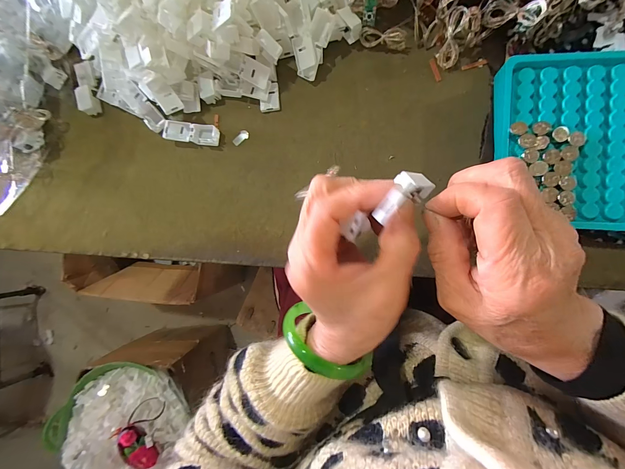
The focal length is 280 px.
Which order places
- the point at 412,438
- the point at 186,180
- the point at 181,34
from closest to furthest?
the point at 412,438
the point at 181,34
the point at 186,180

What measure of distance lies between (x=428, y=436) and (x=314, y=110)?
0.915ft

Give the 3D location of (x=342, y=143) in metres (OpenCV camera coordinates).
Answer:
(0.028, -0.088, 0.272)

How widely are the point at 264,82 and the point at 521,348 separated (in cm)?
29.0

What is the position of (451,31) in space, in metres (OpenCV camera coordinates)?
(0.117, -0.172, 0.239)

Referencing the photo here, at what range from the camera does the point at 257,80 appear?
27.3cm

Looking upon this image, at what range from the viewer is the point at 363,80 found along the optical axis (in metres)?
0.27

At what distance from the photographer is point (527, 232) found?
0.13 m

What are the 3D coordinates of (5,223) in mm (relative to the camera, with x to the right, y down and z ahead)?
(-363, -13, 333)

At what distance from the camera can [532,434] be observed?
168 mm

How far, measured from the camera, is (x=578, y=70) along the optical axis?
0.21 m

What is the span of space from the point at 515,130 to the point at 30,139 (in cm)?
46.2

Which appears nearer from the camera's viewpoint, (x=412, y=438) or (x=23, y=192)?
(x=412, y=438)

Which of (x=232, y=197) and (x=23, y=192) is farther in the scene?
(x=23, y=192)

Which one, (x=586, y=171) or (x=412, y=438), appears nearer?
(x=412, y=438)

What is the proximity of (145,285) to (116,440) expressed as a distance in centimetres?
37.5

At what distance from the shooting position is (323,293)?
0.16 meters

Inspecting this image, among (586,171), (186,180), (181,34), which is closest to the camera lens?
(586,171)

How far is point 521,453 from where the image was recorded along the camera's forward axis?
160 millimetres

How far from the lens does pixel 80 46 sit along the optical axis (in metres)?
0.28

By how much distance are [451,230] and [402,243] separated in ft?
0.10

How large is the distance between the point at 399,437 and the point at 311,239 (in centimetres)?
15.0

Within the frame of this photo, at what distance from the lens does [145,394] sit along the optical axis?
0.71m
